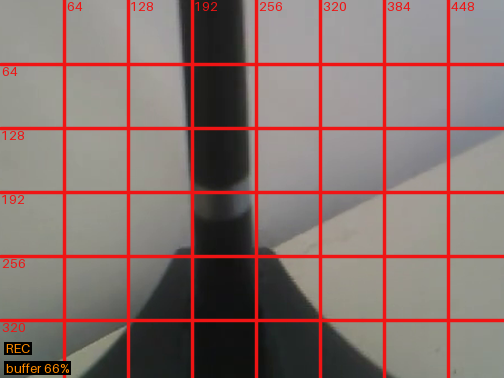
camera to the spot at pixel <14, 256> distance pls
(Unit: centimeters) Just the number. 80.4
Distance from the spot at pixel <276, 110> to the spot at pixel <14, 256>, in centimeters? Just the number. 46.2
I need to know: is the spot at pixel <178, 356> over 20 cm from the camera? nope
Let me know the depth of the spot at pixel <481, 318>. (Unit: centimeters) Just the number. 45.0
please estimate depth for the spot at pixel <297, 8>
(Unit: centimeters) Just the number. 53.5
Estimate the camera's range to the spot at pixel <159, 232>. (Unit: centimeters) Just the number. 76.3
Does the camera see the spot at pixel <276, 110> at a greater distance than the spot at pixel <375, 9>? yep
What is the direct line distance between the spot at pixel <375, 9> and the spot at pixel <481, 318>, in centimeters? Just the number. 29.3
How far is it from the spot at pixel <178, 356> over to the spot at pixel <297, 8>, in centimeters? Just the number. 49.7
